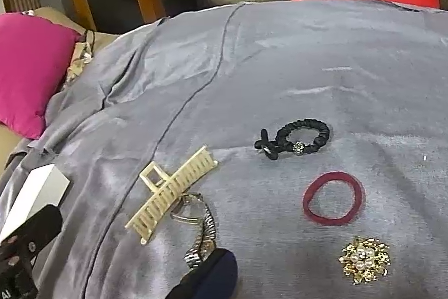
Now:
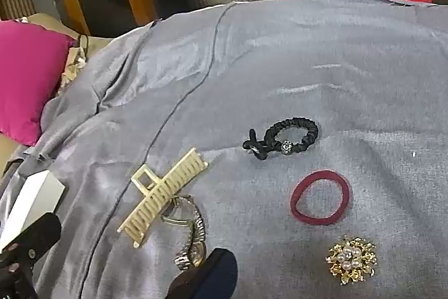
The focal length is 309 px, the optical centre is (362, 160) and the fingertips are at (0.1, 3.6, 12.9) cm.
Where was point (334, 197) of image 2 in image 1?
[347, 198]
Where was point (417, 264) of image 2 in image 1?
[430, 264]
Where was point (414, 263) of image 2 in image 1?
[427, 263]
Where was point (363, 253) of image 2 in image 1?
[376, 253]
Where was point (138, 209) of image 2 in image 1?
[146, 205]
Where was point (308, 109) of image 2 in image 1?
[319, 110]
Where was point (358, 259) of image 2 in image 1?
[372, 259]
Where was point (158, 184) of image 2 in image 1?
[168, 181]
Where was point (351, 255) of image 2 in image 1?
[364, 255]
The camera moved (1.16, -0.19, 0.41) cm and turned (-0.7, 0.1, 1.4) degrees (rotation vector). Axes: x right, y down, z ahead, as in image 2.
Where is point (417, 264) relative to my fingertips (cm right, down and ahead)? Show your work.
Match in image 1: (430, 264)
Lens distortion: small
Without the rotation = (430, 264) rotated by (0.7, -0.1, -1.4) degrees = (432, 258)
Parallax in x = 432 - 417 = 15 px
Pixels from centre = 432 - 362 = 70 px
Depth = (focal length * move right - pixels from centre * move ahead) / parallax = (309 * 1.16 - 70 * 0.41) / 15 = (358.44 - 28.7) / 15 = 329.74 / 15 = 22.0 cm
Right of the camera ≈ 4.1 cm
Down from the camera ≈ 7.7 cm
From the fingertips = (right, down, depth) - fingertips = (4.1, 7.7, 22.0) - (0.1, 3.6, 12.9) = (4.0, 4.1, 9.1) cm
Would closing now pinch that exact spot? no
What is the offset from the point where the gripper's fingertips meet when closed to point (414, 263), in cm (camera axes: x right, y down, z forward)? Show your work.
Match in image 1: (427, 263)
Lens distortion: too large to triangulate
Depth ≈ 21.3 cm
Right of the camera ≈ 3.7 cm
Down from the camera ≈ 7.4 cm
From the fingertips = (right, down, depth) - fingertips = (3.7, 7.4, 21.3) - (0.1, 3.6, 12.9) = (3.6, 3.8, 8.4) cm
Would closing now pinch that exact spot? no
